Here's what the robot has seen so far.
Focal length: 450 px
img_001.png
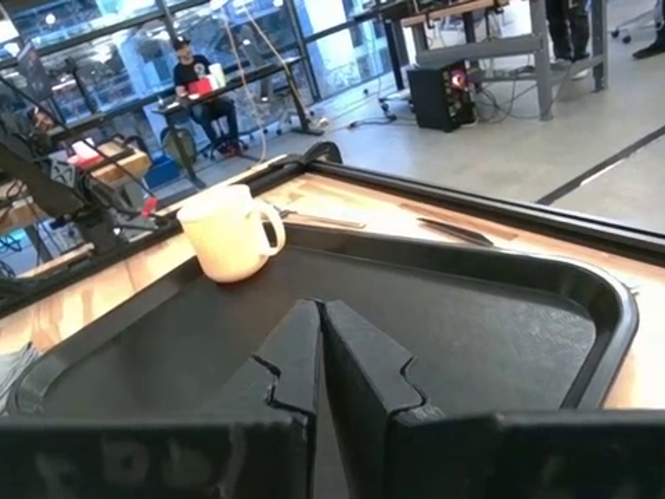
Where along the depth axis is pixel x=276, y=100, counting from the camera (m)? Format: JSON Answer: {"estimate_m": 4.692}
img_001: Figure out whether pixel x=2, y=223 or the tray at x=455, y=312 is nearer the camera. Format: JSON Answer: {"estimate": "tray at x=455, y=312"}
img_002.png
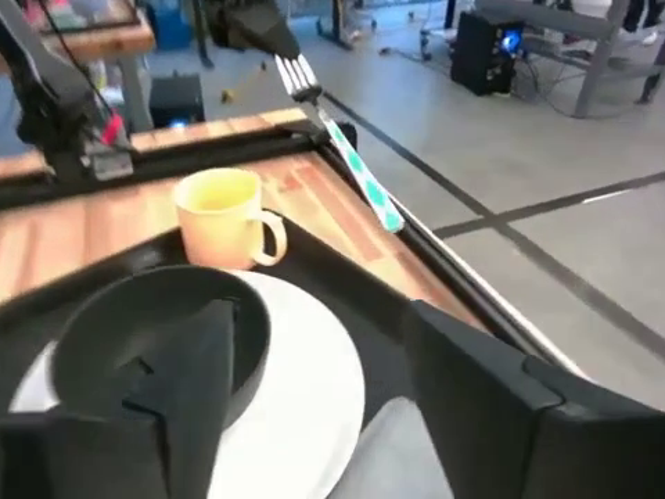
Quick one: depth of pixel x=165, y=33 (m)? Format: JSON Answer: {"estimate_m": 3.906}
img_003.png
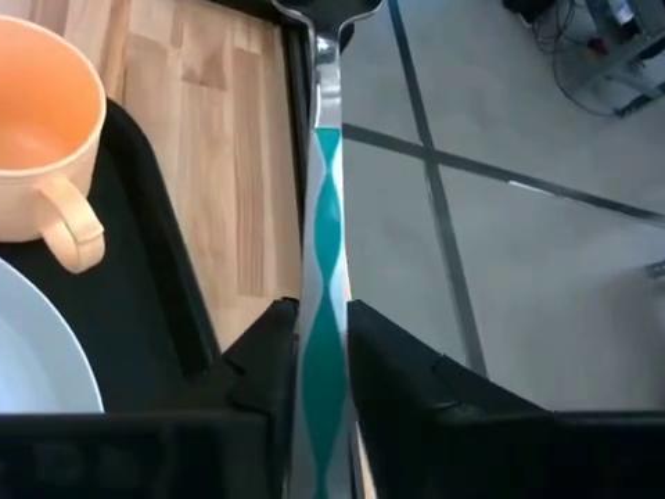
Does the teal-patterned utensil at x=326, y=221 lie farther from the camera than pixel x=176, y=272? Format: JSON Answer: {"estimate": false}
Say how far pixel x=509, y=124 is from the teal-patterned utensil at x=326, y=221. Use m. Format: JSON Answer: {"estimate_m": 2.415}
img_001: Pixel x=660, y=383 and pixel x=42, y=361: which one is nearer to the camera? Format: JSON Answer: {"estimate": "pixel x=660, y=383"}
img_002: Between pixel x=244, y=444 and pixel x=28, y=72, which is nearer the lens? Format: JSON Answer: {"estimate": "pixel x=244, y=444"}
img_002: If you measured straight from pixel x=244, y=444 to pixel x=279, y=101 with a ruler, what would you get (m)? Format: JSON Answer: {"estimate_m": 3.049}
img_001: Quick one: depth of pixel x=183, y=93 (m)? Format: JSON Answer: {"estimate_m": 3.891}
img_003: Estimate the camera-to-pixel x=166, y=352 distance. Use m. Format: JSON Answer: {"estimate_m": 0.264}
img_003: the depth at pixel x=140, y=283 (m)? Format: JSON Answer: {"estimate_m": 0.271}
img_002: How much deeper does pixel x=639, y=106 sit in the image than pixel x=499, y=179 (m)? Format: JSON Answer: {"estimate_m": 0.748}
